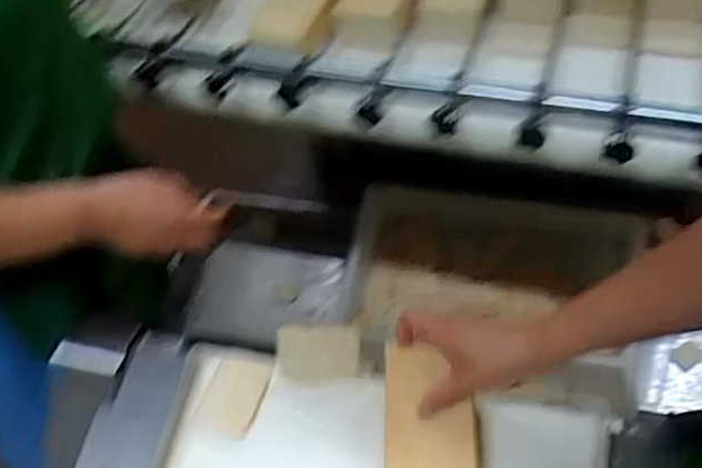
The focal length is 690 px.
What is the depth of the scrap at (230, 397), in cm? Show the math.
Edges: (261, 360), (226, 436)
Actual size ~ 8.0 cm
Apparent size = sqrt((261 - 226)**2 + (436 - 360)**2) = 84 px
Distance from the camera = focal length * actual size / apparent size = 690 * 8.0 / 84 = 65.7 cm
